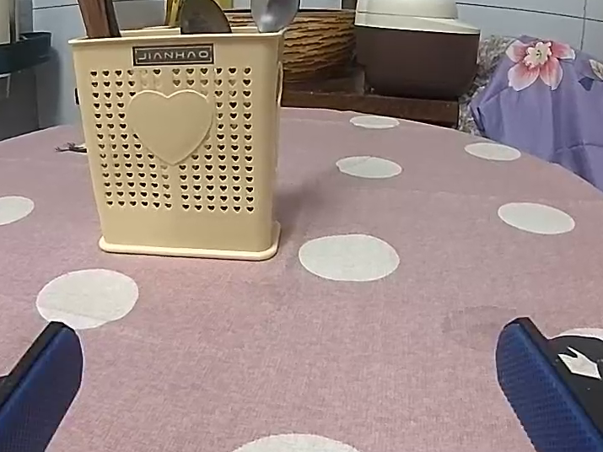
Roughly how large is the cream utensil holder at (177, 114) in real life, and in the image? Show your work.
True size ≈ 13.2 cm
Opposite edges: (85, 140), (277, 145)
Size in the image = √((277 − 85)² + (145 − 140)²) = 192 px
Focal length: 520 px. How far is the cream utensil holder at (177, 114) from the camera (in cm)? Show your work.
Distance = focal length × true size ÷ size in the image = 520 × 13.2 ÷ 192 = 35.8 cm
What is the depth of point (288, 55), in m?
0.991
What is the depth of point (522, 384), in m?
0.094
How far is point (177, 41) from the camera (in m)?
0.308
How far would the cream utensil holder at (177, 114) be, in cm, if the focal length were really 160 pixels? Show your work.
Distance = focal length × true size ÷ size in the image = 160 × 13.2 ÷ 192 = 11.0 cm
